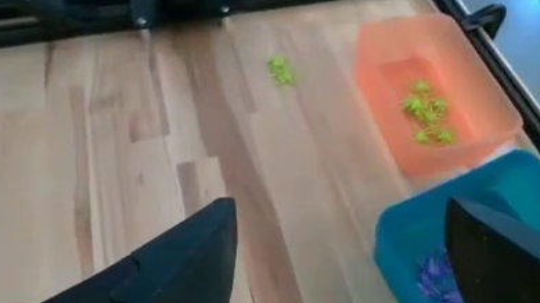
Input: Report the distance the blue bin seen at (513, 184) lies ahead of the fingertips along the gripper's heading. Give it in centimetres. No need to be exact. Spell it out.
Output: thirty-three centimetres
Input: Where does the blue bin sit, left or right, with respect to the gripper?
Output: right
